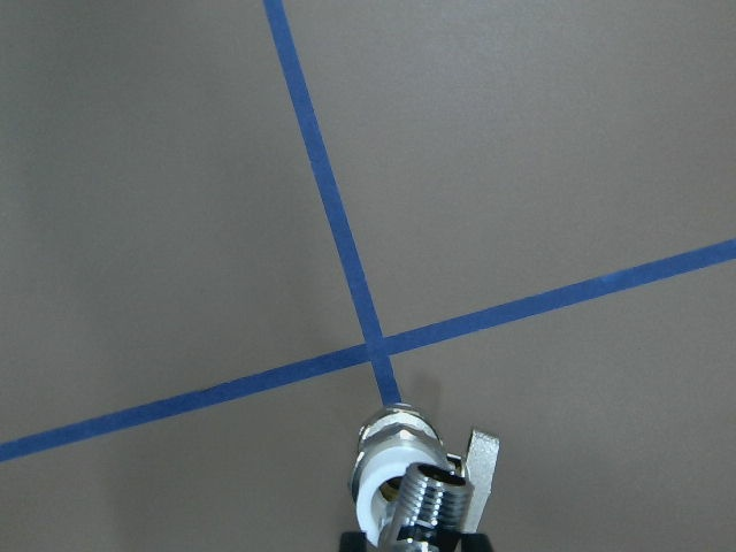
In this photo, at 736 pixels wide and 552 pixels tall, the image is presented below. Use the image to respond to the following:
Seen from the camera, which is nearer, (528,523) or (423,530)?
(423,530)

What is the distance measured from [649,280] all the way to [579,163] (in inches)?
2.77

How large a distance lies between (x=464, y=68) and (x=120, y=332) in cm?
23.7

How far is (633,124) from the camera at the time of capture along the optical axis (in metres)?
0.277

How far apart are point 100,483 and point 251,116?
0.720 feet

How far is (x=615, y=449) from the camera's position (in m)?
0.274

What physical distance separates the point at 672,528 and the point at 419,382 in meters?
0.149

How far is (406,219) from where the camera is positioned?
0.284m

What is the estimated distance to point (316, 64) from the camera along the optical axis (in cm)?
28.9

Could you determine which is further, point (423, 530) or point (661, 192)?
point (661, 192)

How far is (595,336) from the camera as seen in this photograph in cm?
27.6

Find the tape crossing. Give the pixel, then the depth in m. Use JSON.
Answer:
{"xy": [375, 345], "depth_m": 0.284}

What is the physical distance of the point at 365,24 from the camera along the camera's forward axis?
0.288 m

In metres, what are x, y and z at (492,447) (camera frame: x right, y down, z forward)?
(0.054, 0.075, 0.228)

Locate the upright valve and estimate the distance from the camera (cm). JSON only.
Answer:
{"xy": [389, 460], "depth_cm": 19.6}

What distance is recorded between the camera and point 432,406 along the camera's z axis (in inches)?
11.08

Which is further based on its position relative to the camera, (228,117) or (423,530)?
(228,117)

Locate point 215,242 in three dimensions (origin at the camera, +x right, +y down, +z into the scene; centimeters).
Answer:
(-8.4, -1.8, 29.1)

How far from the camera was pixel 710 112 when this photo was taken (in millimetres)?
274
